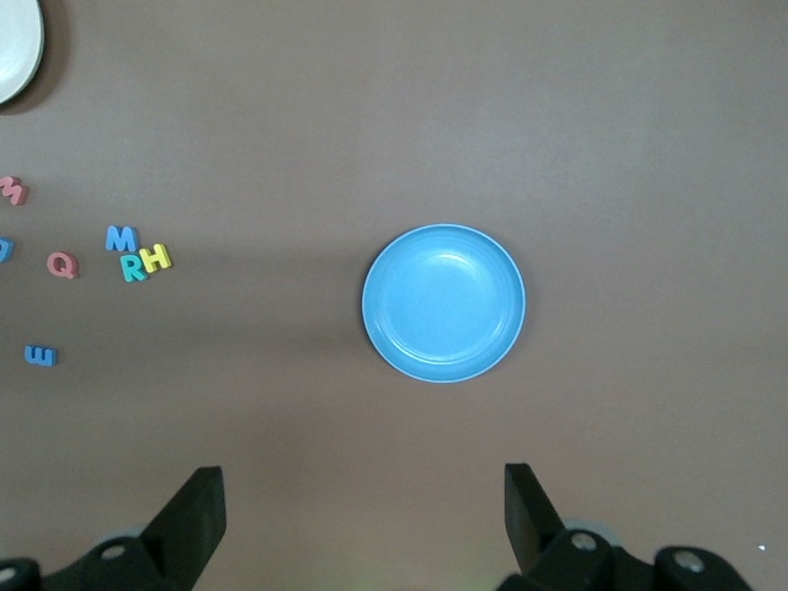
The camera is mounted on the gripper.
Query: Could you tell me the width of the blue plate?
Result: 19.8 cm wide.
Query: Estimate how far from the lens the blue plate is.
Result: The depth is 59.2 cm.
